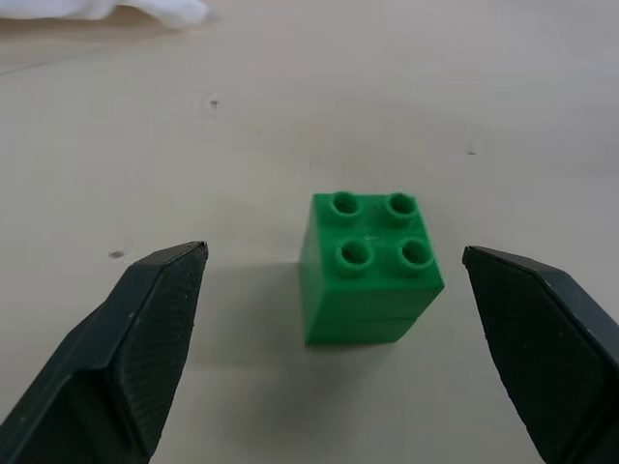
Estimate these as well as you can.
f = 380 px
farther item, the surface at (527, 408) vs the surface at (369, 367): The surface at (369, 367)
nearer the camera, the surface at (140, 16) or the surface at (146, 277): The surface at (146, 277)
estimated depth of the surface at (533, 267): 7.8 centimeters
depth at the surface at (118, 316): 6.2 centimeters
